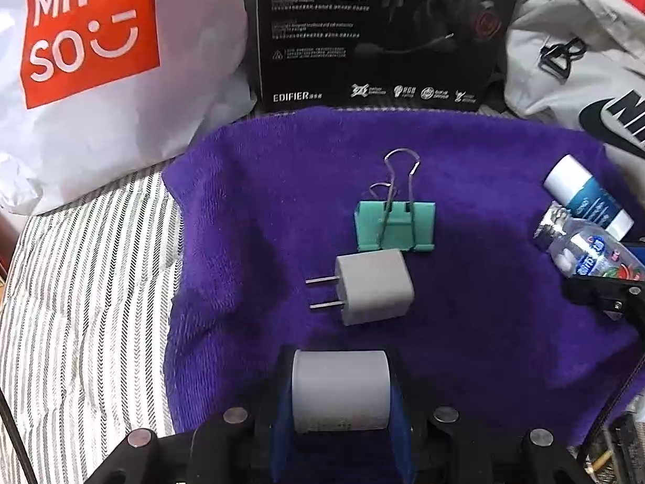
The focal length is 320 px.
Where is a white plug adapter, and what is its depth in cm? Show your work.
Location: (374, 287)
Edges: (354, 254), (365, 322)
Apparent size = √((365 - 354)² + (322 - 254)²) = 69 px
True size ≈ 3.0 cm
Depth = focal length × true size / apparent size = 320 × 3.0 / 69 = 13.9 cm
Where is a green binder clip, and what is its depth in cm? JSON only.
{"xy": [395, 224], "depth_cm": 16.2}
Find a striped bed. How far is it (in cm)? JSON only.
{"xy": [82, 286], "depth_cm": 15.0}
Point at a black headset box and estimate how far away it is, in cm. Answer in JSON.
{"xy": [386, 2], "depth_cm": 16.8}
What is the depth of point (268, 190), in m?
0.17
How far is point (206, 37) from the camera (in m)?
0.14
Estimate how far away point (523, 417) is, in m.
0.12
